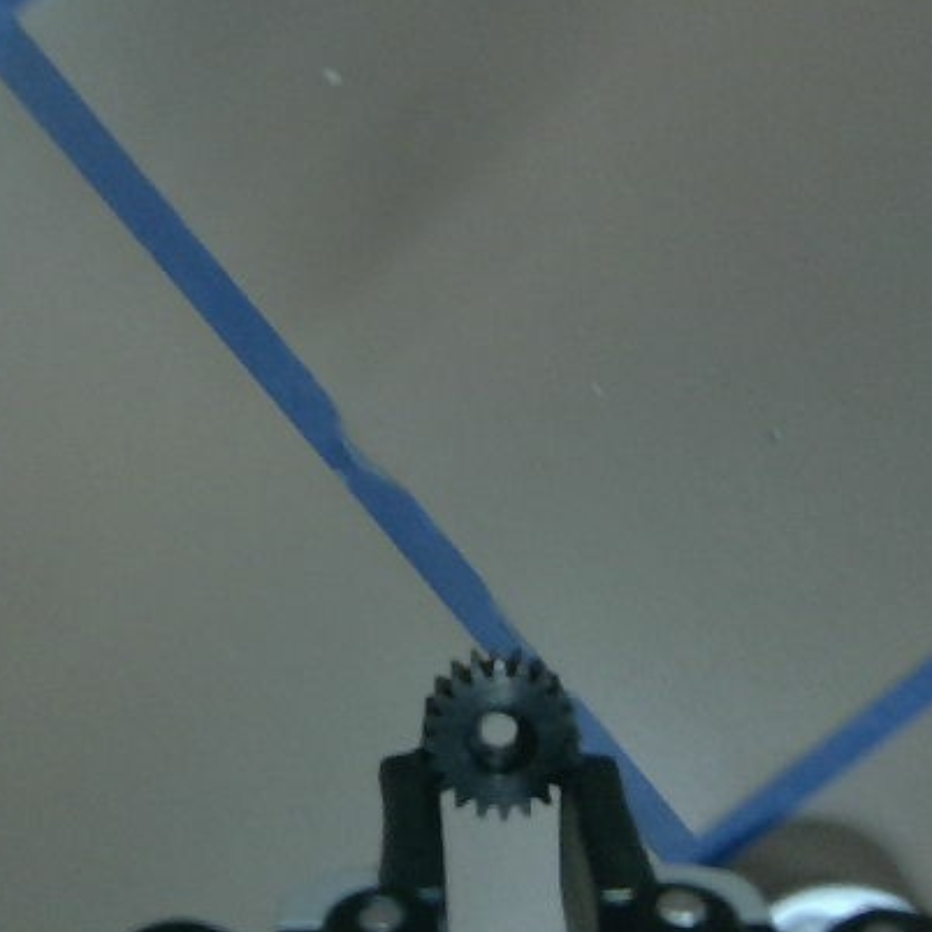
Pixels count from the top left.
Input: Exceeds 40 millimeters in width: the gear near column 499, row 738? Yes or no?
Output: No
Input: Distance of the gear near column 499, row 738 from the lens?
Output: 15.4 centimeters, roughly.
